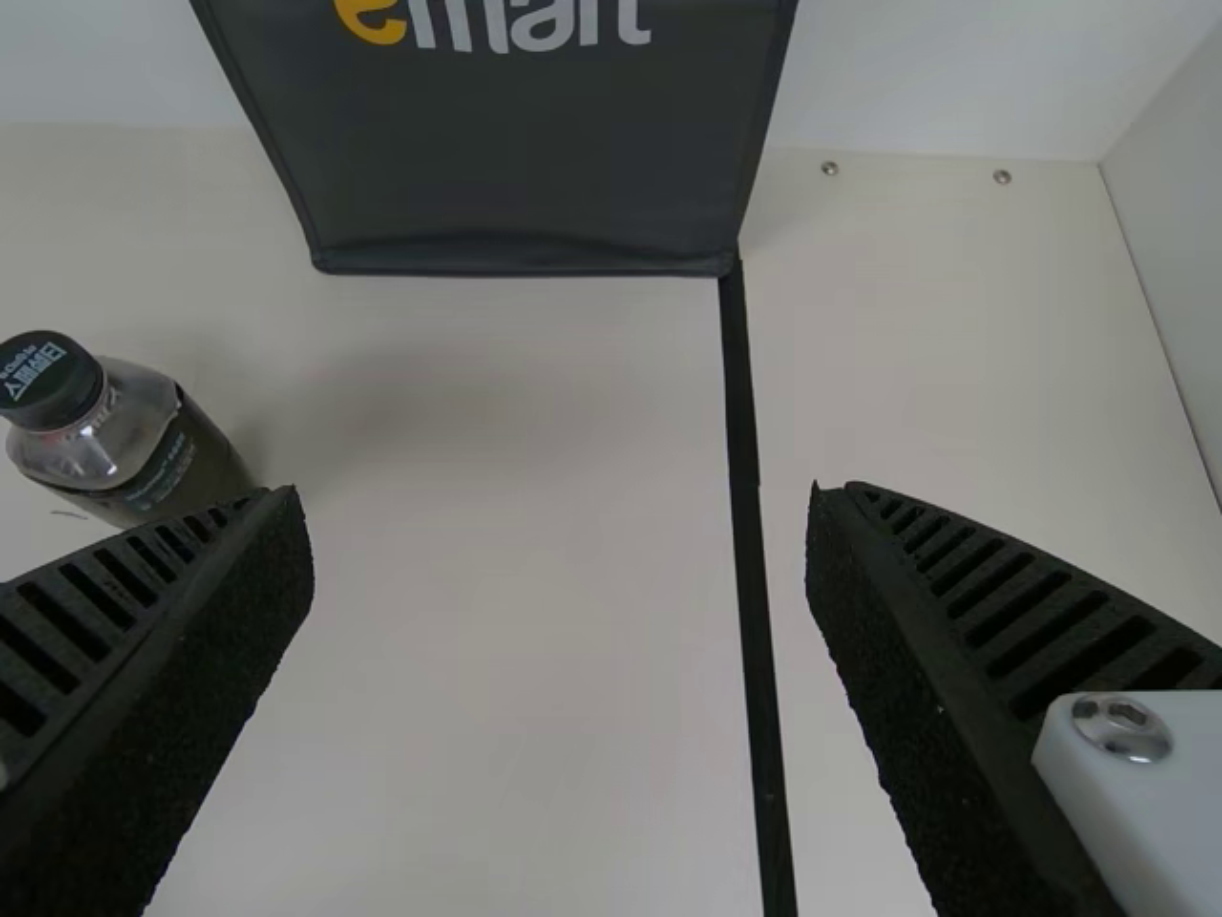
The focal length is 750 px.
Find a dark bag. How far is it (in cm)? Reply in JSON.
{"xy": [443, 134], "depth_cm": 41.4}
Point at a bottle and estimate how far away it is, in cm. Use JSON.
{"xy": [107, 430], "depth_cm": 32.2}
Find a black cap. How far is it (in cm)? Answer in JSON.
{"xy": [52, 377], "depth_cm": 30.0}
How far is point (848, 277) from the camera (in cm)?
54.6
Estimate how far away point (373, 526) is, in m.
0.449
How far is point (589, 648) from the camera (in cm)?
42.4
